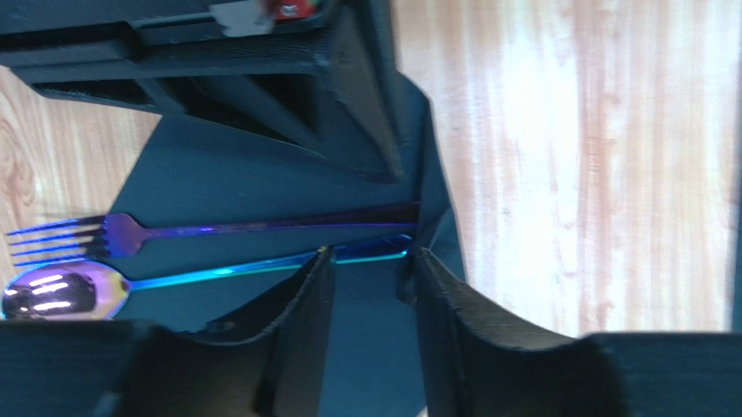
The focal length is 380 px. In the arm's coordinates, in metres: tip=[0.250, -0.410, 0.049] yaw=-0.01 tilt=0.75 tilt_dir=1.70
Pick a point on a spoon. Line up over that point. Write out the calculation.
Spoon: at (52, 291)
Going straight down, the gripper lands at: (385, 239)
Error right in the image ≈ -0.163 m
Error up in the image ≈ -0.026 m
Image right, in the arm's axes = (cos(yaw), sin(yaw)) = (cos(-0.01), sin(-0.01)) = (1.000, -0.010)
Image up, in the arm's axes = (-sin(yaw), cos(yaw)) = (0.010, 1.000)
Move = error right · image right + error up · image up = -0.163 · (1.000, -0.010) + (-0.026) · (0.010, 1.000) = (-0.163, -0.024) m
Goal = tip + move = (0.250, -0.410) + (-0.163, -0.024) = (0.087, -0.434) m
Length of the move = √((-0.163)² + (-0.024)²) = 0.165 m
Already lined up (within 0.02 m)? 0.165 ≥ 0.02, so no
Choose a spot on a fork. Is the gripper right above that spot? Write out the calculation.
Fork: at (113, 235)
Going straight down, the gripper lands at: (385, 239)
Error right in the image ≈ -0.145 m
Error up in the image ≈ -0.001 m
Image right, in the arm's axes = (cos(yaw), sin(yaw)) = (cos(-0.01), sin(-0.01)) = (1.000, -0.010)
Image up, in the arm's axes = (-sin(yaw), cos(yaw)) = (0.010, 1.000)
Move = error right · image right + error up · image up = -0.145 · (1.000, -0.010) + (-0.001) · (0.010, 1.000) = (-0.145, 0.000) m
Goal = tip + move = (0.250, -0.410) + (-0.145, 0.000) = (0.105, -0.410) m
Length of the move = √((-0.145)² + 0.000²) = 0.145 m
Lined up (within 0.02 m)? 0.145 ≥ 0.02, so no
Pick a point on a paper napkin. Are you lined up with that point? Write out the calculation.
Paper napkin: at (261, 174)
Going straight down, the gripper lands at: (385, 239)
Error right in the image ≈ -0.062 m
Error up in the image ≈ 0.031 m
Image right, in the arm's axes = (cos(yaw), sin(yaw)) = (cos(-0.01), sin(-0.01)) = (1.000, -0.010)
Image up, in the arm's axes = (-sin(yaw), cos(yaw)) = (0.010, 1.000)
Move = error right · image right + error up · image up = -0.062 · (1.000, -0.010) + 0.031 · (0.010, 1.000) = (-0.062, 0.032) m
Goal = tip + move = (0.250, -0.410) + (-0.062, 0.032) = (0.188, -0.378) m
Length of the move = √((-0.062)² + 0.032²) = 0.070 m
Lined up (within 0.02 m)? 0.070 ≥ 0.02, so no
